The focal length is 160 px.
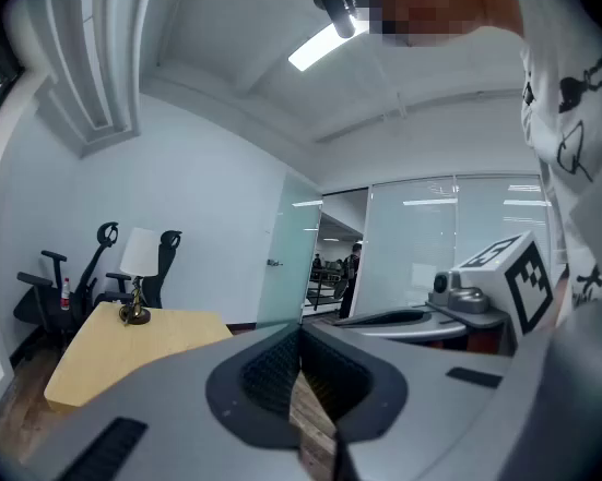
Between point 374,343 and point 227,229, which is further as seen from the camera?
point 227,229

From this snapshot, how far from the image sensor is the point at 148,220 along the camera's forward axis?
1246 mm

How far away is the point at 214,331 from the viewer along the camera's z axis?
629 millimetres

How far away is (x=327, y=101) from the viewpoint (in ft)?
6.81

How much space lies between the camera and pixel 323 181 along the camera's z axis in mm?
2836

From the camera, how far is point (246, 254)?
6.523 feet

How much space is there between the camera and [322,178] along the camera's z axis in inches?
112.57

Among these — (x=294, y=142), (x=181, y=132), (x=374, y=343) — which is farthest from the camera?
(x=294, y=142)

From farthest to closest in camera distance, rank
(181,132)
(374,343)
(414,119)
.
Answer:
(414,119) → (181,132) → (374,343)

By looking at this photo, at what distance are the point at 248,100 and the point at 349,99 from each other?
1476 mm

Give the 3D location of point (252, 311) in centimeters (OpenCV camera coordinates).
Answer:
(-64.1, 95.5, 205.0)

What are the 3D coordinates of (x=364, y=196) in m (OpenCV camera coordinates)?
(1.118, -0.773, 2.778)

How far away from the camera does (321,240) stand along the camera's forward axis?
3835mm

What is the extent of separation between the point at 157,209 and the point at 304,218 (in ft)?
6.41

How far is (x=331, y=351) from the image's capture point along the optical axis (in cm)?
7.5

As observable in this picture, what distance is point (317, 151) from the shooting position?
9.798 feet

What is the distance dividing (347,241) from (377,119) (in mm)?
2885

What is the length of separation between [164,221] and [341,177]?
8.301 feet

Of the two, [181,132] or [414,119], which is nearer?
[181,132]

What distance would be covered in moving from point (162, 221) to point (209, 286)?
86.3cm

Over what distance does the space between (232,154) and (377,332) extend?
7.351 feet

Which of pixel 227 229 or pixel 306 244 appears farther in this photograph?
pixel 306 244

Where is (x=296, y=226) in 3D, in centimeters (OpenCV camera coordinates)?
(-6.6, -21.7, 250.0)
